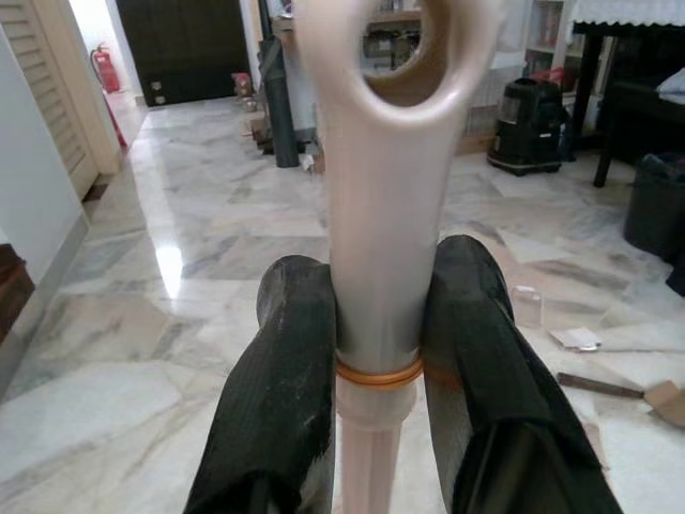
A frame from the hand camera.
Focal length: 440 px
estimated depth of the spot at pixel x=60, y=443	38.8 inches.
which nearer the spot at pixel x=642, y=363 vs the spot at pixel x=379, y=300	The spot at pixel x=379, y=300.
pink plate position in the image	No pink plate in this image.
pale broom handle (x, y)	x=385, y=161
